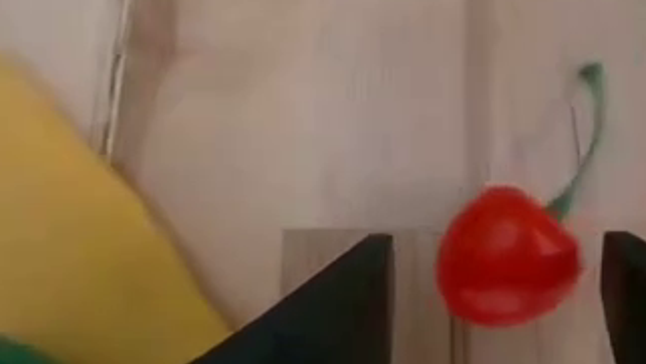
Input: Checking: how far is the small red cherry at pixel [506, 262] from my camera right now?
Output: roughly 0.112 m
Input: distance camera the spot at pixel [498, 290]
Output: roughly 0.113 m
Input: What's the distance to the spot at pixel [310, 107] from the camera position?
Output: roughly 0.145 m
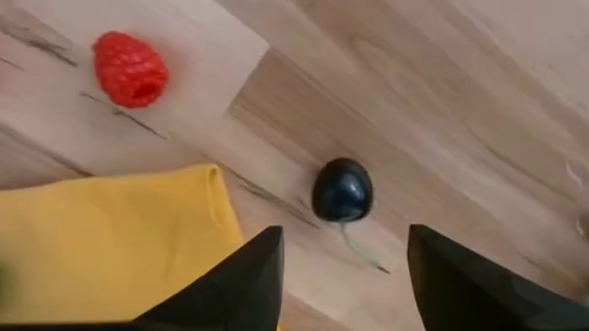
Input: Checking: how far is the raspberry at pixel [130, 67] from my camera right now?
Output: roughly 0.132 m
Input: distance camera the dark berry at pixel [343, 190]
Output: roughly 0.148 m
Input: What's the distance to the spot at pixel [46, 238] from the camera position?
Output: roughly 0.162 m
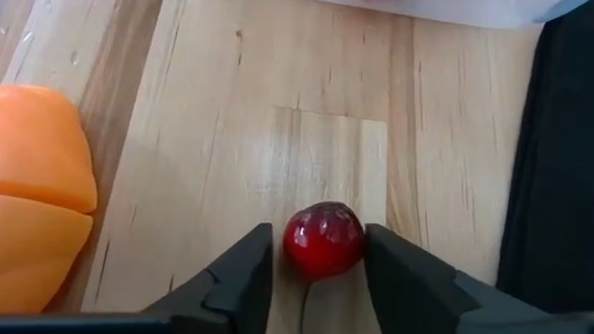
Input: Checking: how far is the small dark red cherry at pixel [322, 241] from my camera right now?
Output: roughly 0.095 m
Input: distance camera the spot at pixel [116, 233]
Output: roughly 0.106 m
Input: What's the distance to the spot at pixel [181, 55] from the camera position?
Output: roughly 0.128 m
